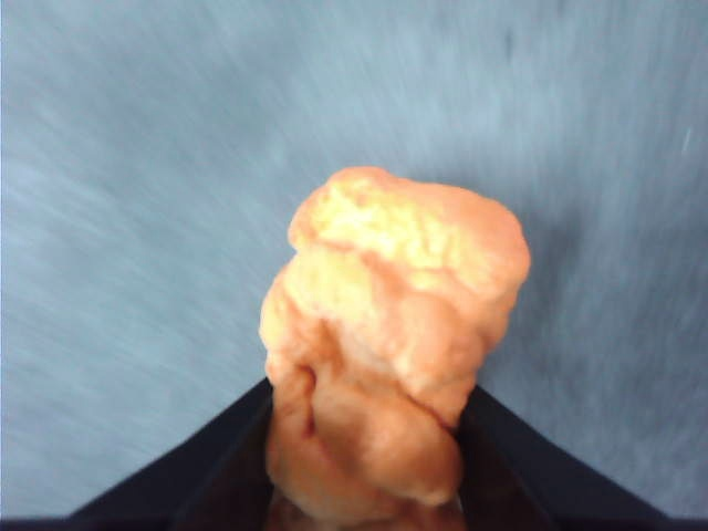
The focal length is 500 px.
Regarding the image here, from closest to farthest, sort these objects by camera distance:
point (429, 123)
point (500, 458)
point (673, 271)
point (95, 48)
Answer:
point (500, 458) < point (673, 271) < point (429, 123) < point (95, 48)

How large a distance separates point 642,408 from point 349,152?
12.2cm

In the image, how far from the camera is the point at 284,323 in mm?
92

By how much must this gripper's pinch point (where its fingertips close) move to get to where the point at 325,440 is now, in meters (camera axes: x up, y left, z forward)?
(-0.001, 0.007, -0.038)

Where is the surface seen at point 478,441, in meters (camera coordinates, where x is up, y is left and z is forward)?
(-0.033, -0.021, 0.091)

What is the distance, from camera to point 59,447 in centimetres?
17.5

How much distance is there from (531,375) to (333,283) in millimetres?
87

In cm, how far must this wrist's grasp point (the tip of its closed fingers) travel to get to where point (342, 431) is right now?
4.0

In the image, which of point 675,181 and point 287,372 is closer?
point 287,372

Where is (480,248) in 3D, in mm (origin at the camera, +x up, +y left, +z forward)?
(3, -22, 91)

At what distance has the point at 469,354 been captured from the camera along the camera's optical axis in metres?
0.088

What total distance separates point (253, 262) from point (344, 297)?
0.304 ft

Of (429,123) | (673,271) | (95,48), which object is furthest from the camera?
(95,48)

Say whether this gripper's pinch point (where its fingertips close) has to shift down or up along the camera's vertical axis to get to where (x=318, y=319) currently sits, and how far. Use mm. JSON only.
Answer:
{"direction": "up", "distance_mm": 19}

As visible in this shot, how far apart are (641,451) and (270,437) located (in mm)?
108

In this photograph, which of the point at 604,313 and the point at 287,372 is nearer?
the point at 287,372

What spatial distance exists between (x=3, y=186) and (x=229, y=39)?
0.108 meters

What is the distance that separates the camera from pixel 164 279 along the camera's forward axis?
180 mm

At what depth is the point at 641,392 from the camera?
14.5cm

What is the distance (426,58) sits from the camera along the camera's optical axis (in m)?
0.177

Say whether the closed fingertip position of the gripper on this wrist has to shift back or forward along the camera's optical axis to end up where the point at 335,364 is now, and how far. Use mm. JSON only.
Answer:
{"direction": "back", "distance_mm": 33}

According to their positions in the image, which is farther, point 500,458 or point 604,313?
point 604,313

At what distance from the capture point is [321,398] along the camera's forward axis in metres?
0.088

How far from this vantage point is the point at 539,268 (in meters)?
0.156

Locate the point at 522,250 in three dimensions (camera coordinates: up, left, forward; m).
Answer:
(0.003, -0.030, 0.094)

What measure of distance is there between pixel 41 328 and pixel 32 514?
0.213 ft

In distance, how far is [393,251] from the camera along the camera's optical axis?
9.5cm
